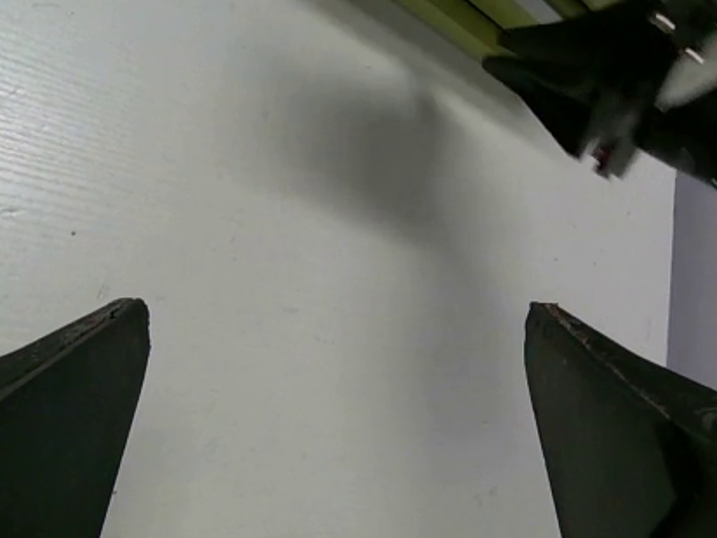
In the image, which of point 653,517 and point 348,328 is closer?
point 653,517

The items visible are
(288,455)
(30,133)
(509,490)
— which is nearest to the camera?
(30,133)

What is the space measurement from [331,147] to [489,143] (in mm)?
161

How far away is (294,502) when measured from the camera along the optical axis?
0.361m

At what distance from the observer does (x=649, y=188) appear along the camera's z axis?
711 millimetres

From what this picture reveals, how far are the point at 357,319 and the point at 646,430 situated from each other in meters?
0.310

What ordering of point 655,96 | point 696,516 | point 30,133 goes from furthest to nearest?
point 655,96 → point 30,133 → point 696,516

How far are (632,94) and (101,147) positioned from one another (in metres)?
0.226

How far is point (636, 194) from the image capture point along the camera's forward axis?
68.3 centimetres

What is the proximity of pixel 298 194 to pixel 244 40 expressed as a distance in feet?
0.269

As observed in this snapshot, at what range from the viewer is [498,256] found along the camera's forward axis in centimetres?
50.1

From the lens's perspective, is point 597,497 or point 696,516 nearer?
point 696,516

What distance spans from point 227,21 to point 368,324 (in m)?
0.183

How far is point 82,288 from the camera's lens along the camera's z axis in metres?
0.277

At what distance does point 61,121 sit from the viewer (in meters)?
0.270

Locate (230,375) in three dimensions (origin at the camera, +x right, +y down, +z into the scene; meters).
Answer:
(-0.061, 0.051, 0.331)

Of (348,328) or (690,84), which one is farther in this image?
(348,328)

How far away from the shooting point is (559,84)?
329mm

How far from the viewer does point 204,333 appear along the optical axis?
320 millimetres

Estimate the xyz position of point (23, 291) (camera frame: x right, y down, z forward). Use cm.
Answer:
(-12.8, 0.9, 26.0)

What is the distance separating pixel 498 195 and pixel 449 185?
61 millimetres

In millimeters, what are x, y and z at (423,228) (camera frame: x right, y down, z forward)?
(42, -26, 438)

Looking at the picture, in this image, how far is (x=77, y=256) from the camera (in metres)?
0.275
